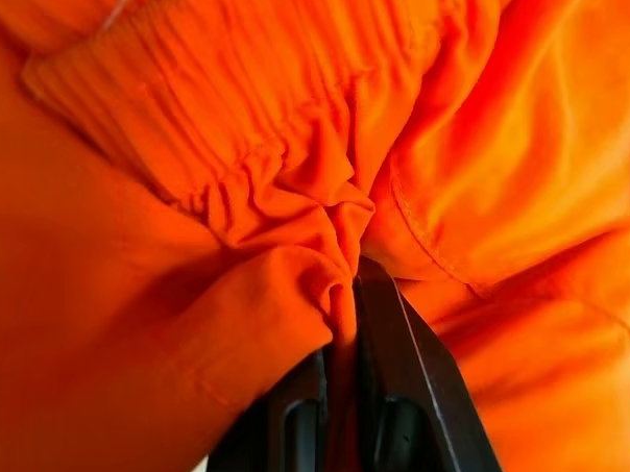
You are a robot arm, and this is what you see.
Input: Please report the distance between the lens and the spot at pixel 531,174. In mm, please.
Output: 88
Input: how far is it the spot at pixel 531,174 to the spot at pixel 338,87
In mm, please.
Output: 47
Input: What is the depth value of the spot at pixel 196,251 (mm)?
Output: 71
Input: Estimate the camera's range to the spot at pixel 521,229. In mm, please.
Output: 90
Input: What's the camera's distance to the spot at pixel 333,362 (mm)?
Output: 67
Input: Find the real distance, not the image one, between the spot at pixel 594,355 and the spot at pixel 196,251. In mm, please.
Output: 86
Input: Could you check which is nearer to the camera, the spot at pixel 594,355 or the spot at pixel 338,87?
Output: spot at pixel 338,87
